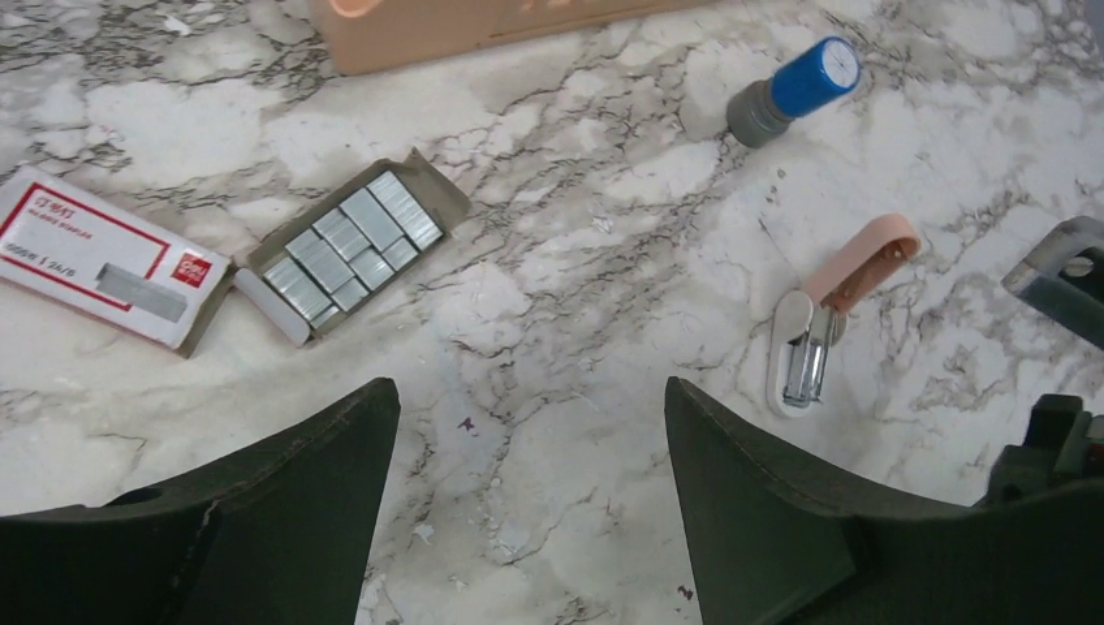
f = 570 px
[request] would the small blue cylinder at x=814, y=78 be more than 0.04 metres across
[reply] no
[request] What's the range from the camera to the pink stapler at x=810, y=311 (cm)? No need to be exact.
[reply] About 29 centimetres.
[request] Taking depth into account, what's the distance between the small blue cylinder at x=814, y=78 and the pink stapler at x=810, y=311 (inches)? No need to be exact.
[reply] About 4 inches, straight-line.
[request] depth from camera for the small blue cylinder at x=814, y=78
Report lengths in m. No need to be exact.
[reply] The depth is 0.26 metres.
